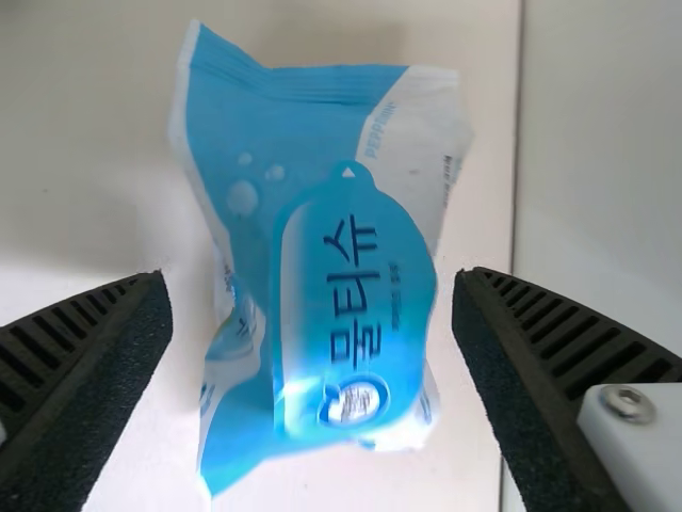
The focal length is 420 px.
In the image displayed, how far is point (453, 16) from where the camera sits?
16.2 centimetres

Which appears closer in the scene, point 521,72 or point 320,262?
point 320,262

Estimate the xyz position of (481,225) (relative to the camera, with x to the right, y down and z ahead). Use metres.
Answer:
(0.062, -0.013, 0.188)

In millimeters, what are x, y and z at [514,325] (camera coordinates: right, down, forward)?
(36, 15, 87)

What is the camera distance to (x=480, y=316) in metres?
0.095

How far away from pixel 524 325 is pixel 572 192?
108mm

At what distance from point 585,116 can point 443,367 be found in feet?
0.400

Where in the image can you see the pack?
(346, 261)

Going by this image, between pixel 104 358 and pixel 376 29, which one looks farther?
pixel 376 29

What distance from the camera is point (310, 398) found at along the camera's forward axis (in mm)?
100

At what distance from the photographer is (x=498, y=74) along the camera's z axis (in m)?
0.174

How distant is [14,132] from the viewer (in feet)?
0.411

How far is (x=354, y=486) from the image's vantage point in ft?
0.647

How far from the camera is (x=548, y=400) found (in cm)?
6.8

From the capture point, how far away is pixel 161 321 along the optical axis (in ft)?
0.365

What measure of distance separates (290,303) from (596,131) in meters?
0.138

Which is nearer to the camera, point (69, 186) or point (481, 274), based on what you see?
point (481, 274)

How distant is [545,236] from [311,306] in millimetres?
133
